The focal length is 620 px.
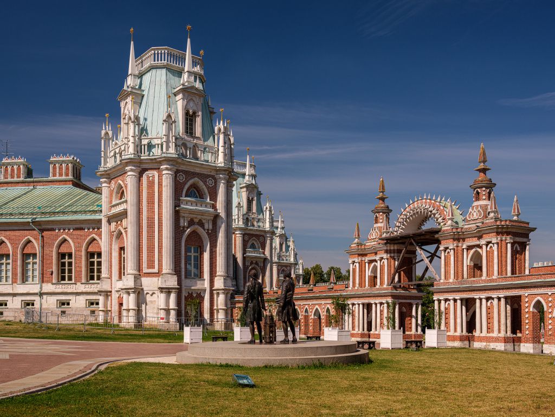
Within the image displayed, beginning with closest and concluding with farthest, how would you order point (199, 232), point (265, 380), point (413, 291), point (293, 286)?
point (265, 380) < point (293, 286) < point (413, 291) < point (199, 232)

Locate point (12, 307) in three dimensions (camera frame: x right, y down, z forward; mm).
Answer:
(-27394, 10178, 63844)

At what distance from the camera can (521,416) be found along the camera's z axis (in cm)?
1361

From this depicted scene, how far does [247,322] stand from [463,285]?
15.9 metres

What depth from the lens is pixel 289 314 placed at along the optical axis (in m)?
25.1

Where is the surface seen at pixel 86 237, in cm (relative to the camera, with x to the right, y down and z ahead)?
(-1991, 297, 6431)

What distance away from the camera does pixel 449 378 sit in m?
19.8

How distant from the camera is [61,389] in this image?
1567cm

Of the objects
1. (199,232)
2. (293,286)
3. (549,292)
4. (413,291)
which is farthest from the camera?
(199,232)

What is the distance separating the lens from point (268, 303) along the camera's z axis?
203ft

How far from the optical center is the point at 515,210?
130 feet

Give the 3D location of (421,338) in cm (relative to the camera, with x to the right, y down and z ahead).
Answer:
(1077, 968, 4600)

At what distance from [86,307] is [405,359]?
4521cm

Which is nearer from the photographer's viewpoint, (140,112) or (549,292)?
(549,292)

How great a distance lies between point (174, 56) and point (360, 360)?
4513 cm

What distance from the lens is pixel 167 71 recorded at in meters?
59.8

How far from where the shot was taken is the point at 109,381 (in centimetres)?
1719

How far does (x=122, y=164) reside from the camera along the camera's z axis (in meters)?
56.0

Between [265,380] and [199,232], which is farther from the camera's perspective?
[199,232]

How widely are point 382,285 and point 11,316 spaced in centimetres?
3681

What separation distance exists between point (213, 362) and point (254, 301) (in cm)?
416

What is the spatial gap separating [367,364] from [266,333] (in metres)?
4.38

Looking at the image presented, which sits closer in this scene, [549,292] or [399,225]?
[549,292]
